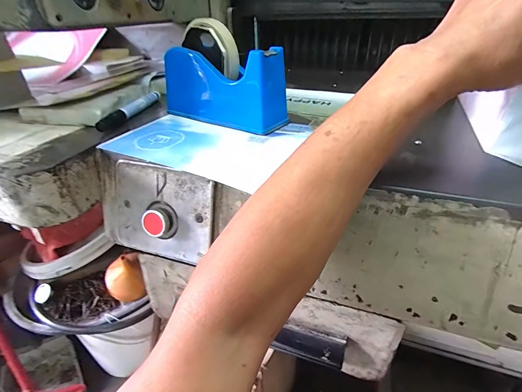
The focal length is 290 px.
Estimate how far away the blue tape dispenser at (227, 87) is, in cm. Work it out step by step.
Edge pixels: (165, 76), (285, 76)
True size across the line of sight ≈ 14.6 cm
Size in the image = 285 - 165 = 120 px
Depth = focal length · true size / size in the image = 290 · 14.6 / 120 = 35.3 cm
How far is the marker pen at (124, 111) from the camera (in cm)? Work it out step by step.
Edge pixels: (97, 130), (160, 94)
True size across the line of sight ≈ 9.9 cm
Size in the image = √((160 - 97)² + (130 - 94)²) = 73 px
Depth = focal length · true size / size in the image = 290 · 9.9 / 73 = 39.3 cm
